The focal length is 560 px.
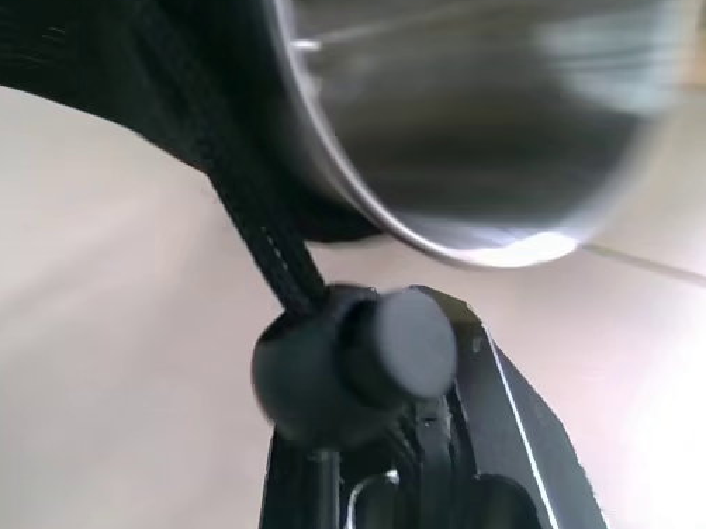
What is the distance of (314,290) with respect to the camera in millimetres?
66

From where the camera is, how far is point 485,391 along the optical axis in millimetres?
70

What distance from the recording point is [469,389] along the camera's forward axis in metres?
0.07

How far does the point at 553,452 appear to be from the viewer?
0.07 meters

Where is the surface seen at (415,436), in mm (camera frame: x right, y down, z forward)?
(7, 20, 66)

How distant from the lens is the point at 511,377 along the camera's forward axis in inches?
2.95

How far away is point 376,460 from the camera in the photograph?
67 mm

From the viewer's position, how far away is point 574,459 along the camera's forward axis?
67mm

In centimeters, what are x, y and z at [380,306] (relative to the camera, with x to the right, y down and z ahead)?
(0.3, 0.5, 6.2)

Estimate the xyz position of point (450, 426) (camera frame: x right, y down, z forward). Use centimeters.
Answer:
(1.2, 1.9, 6.7)

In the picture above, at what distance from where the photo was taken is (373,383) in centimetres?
6.0

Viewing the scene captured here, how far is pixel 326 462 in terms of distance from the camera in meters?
0.06

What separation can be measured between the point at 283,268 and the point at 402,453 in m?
0.03
